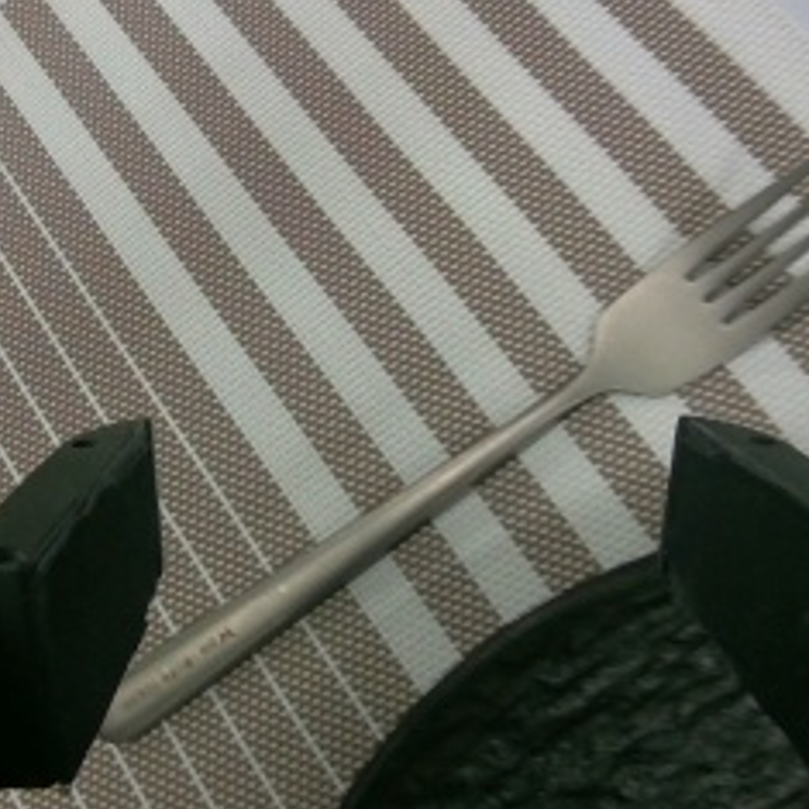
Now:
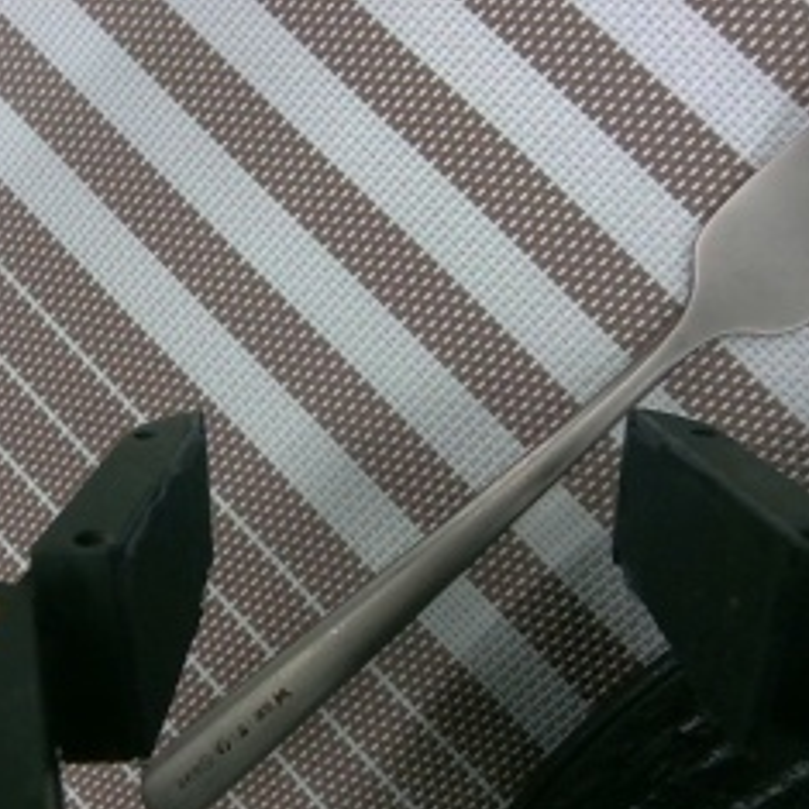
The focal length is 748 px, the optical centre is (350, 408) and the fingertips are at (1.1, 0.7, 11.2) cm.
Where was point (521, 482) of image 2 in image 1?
[441, 485]
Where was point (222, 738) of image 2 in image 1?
[169, 668]
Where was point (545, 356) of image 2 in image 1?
[476, 390]
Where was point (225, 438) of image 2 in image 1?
[219, 422]
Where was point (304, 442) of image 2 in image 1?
[280, 433]
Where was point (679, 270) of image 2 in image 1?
[584, 340]
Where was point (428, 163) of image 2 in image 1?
[408, 237]
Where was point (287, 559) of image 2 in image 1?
[250, 525]
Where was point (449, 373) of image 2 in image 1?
[401, 394]
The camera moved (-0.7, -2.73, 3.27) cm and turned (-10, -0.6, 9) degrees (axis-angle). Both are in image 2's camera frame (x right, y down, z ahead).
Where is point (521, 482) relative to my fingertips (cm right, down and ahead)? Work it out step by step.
In image 1: (441, 485)
Lens distortion: small
Corrected for the turn = (441, 485) rotated by (10, 0.6, -9) degrees = (450, 339)
Parallax in y = 339 - 482 = -143 px
Pixels from centre = 339 - 408 = -69 px
Depth = (focal length * move down - pixels from centre * move ahead) / parallax = (748 * (-2.73) - (-69) * 3.27) / (-143) = (-2042.04 - (-225.63)) / (-143) = -1816.41 / (-143) = 12.7 cm
Right of the camera = (x - centre x) * depth / focal length = (521 - 350) * 12.7 / 748 = 2.9 cm
Down from the camera = (y - centre y) * depth / focal length = (482 - 408) * 12.7 / 748 = 1.3 cm
From the fingertips = (right, down, depth) - fingertips = (2.9, 1.3, 12.7) - (1.1, 0.7, 11.2) = (1.8, 0.6, 1.5) cm
Is that point where the fingertips would close? maybe
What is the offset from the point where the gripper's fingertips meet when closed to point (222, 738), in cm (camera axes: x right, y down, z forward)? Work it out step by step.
In image 1: (169, 668)
Lens distortion: small
Corrected for the turn = (169, 668) rotated by (10, 0.6, -9) degrees = (216, 552)
Parallax in y = 552 - 738 = -186 px
Pixels from centre = 552 - 408 = 144 px
Depth = (focal length * move down - pixels from centre * move ahead) / parallax = (748 * (-2.73) - 144 * 3.27) / (-186) = (-2042.04 - 470.88) / (-186) = -2512.92 / (-186) = 13.5 cm
Right of the camera = (x - centre x) * depth / focal length = (222 - 350) * 13.5 / 748 = -2.3 cm
Down from the camera = (y - centre y) * depth / focal length = (738 - 408) * 13.5 / 748 = 6.0 cm
From the fingertips = (right, down, depth) - fingertips = (-2.3, 6.0, 13.5) - (1.1, 0.7, 11.2) = (-3.4, 5.3, 2.3) cm
Is that point where the fingertips would close? no
